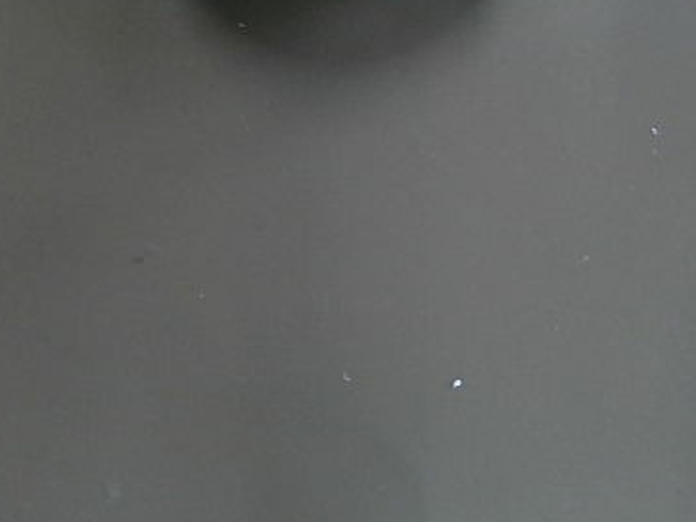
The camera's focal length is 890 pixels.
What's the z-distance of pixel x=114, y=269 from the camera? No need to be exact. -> 14 inches
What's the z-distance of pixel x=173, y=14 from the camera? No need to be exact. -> 14 inches
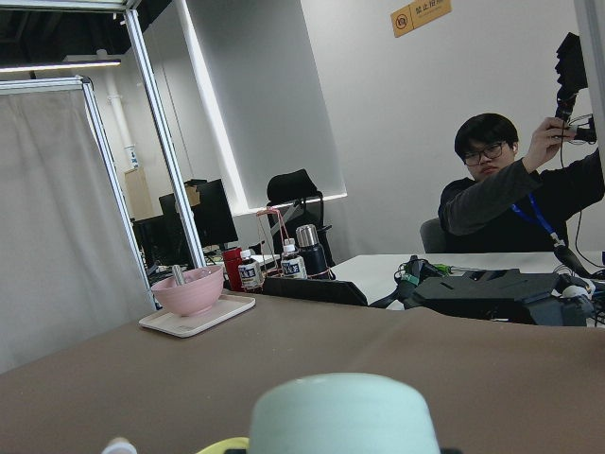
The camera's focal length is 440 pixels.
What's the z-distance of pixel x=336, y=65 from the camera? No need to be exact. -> 123 inches
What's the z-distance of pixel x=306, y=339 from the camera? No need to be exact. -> 32 inches
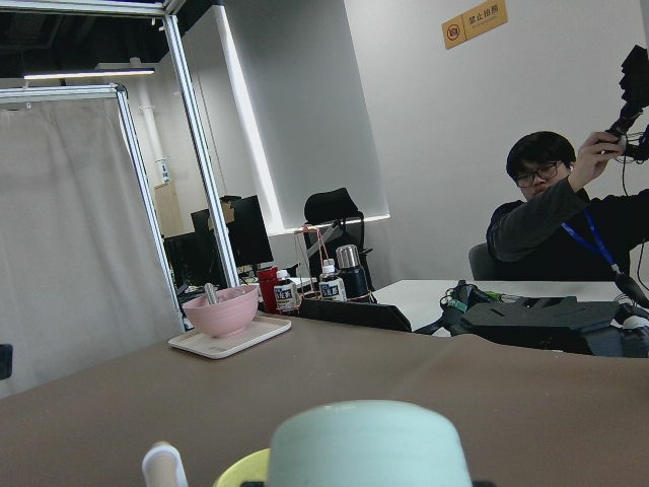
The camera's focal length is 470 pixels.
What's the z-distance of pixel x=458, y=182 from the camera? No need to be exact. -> 114 inches
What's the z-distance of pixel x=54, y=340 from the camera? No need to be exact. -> 63 inches
